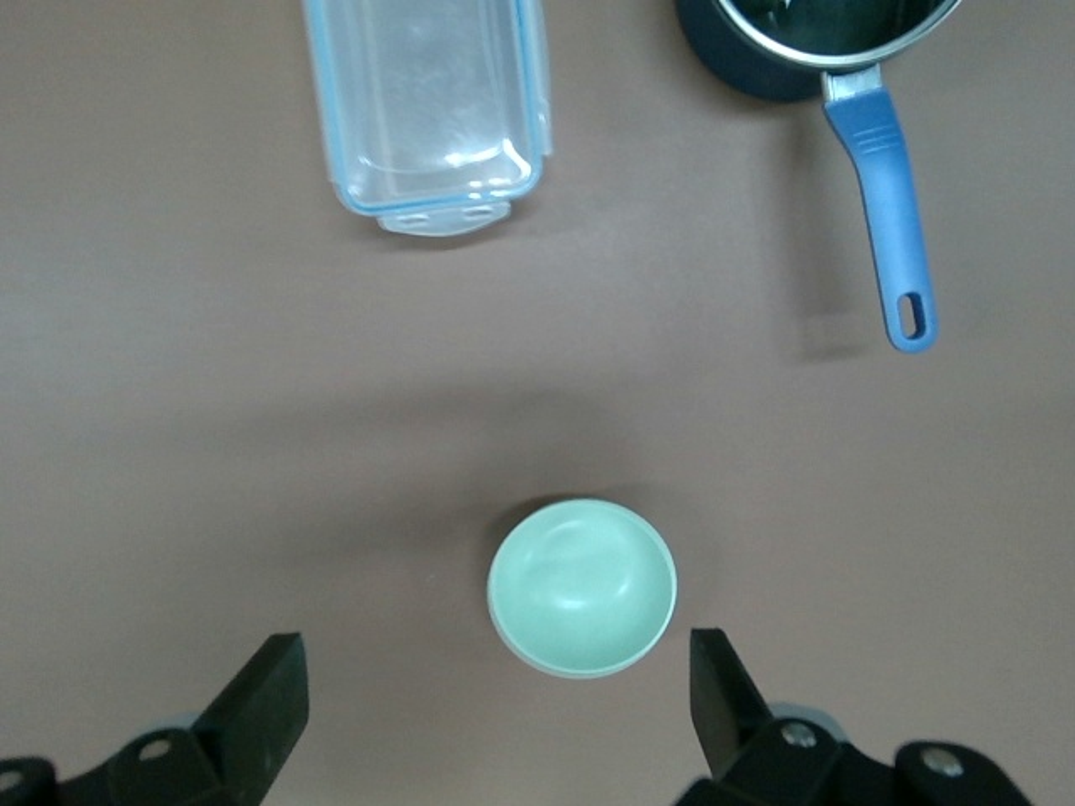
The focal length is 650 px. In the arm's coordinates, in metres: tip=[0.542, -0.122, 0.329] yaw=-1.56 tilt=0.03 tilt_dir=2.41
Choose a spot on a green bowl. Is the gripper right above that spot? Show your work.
Green bowl: pixel (583, 571)
Where the gripper would land: (533, 420)
Gap right in the picture ≈ 0.038 m
Gap up in the picture ≈ -0.120 m
Picture right, in the arm's axes = (cos(yaw), sin(yaw)) = (cos(-1.56), sin(-1.56)) = (0.011, -1.000)
Picture up, in the arm's axes = (-sin(yaw), cos(yaw)) = (1.000, 0.011)
Move = gap right × picture right + gap up × picture up = 0.038 × (0.011, -1.000) + (-0.120) × (1.000, 0.011) = (-0.120, -0.039) m
Target = tip + move = (0.542, -0.122) + (-0.120, -0.039) = (0.422, -0.161) m
Distance to move = √((-0.120)² + (-0.039)²) = 0.126 m
Lined up (within 0.02 m)? 0.126 ≥ 0.02, so no
